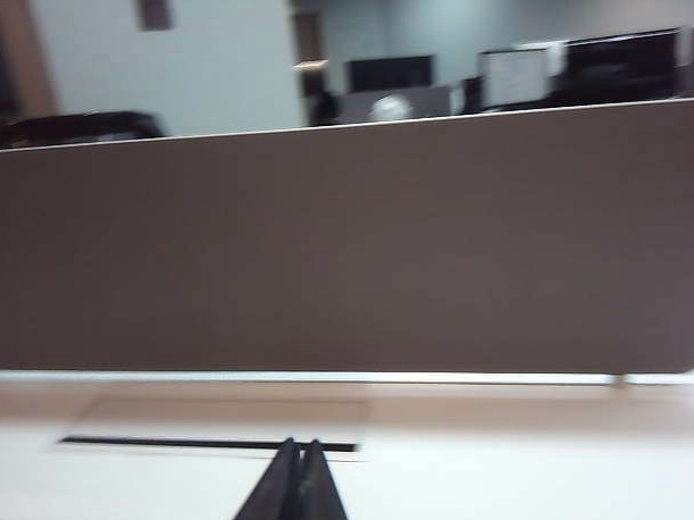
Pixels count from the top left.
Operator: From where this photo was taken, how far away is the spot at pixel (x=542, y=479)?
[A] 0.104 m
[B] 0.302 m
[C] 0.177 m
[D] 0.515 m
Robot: D
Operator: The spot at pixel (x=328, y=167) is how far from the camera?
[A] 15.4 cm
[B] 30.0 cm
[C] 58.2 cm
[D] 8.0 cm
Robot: C
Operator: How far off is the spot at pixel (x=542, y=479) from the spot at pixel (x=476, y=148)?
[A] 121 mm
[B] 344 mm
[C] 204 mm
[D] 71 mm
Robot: B
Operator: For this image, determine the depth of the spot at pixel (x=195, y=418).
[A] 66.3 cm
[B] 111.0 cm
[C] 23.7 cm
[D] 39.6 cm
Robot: A
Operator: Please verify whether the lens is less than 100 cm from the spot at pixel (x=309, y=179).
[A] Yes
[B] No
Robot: A
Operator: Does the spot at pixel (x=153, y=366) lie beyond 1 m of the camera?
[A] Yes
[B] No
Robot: B
